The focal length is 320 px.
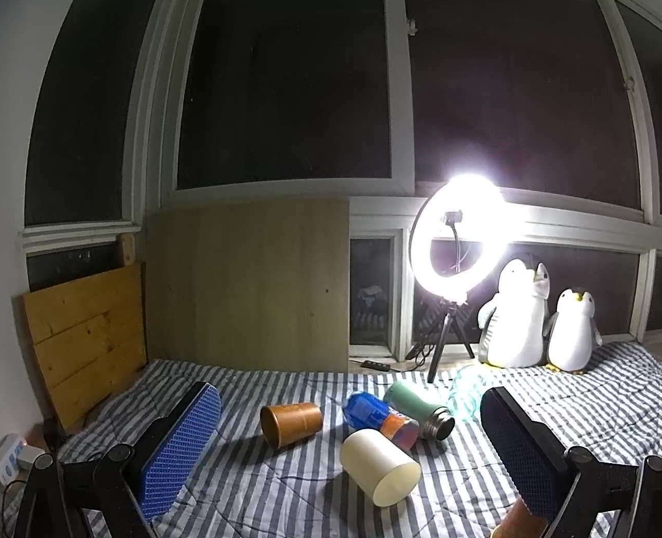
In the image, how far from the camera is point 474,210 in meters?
0.726

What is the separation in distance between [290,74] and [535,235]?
2.666ft

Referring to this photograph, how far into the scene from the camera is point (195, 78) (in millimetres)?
802

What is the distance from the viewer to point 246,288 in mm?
764

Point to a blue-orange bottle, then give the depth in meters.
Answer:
[381, 417], 0.454 meters

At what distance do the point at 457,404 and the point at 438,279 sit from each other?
27.2 cm

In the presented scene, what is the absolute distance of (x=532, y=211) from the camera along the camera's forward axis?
720 millimetres

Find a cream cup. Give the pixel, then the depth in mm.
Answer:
[381,466], 331 mm

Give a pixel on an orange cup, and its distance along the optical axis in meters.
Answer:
(291, 423), 0.453 meters

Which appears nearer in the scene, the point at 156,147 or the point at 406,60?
the point at 406,60

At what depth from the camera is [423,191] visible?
30.68 inches

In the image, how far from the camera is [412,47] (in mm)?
748

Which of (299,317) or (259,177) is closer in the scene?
(299,317)

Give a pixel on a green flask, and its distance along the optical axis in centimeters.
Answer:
[419,409], 46.9 centimeters

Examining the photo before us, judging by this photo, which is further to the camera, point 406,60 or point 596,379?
point 406,60

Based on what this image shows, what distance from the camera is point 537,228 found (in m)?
0.729

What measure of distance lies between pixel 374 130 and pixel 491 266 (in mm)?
453

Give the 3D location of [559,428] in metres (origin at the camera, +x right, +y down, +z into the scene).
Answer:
(0.421, 0.290, 0.419)

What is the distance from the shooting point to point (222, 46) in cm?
78.1

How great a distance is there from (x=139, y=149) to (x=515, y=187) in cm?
110.8

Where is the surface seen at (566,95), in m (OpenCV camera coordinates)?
(0.754, -0.593, 0.710)
